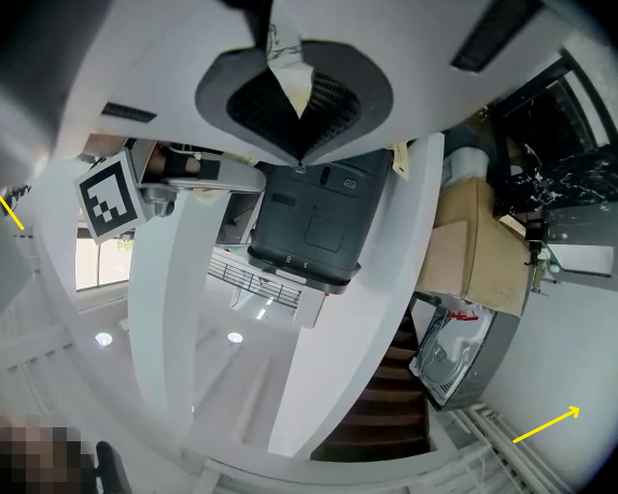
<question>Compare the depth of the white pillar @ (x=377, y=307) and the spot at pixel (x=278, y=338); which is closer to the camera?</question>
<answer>the white pillar @ (x=377, y=307)</answer>
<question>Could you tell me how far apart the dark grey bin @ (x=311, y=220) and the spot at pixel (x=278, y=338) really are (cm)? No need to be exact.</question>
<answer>567 cm</answer>
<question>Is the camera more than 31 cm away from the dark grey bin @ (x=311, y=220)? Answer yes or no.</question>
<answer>yes</answer>
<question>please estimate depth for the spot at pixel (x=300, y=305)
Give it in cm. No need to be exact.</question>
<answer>197 cm</answer>
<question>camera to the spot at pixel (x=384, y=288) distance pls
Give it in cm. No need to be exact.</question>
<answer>68 cm</answer>
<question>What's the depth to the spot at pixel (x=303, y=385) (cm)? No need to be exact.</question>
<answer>132 cm</answer>
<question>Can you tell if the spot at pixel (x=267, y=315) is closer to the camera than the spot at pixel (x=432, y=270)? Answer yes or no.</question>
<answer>no</answer>
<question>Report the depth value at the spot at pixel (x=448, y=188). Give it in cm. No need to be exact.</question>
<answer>60 cm</answer>
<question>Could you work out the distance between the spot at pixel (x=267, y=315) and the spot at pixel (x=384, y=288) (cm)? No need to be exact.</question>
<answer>582 cm</answer>
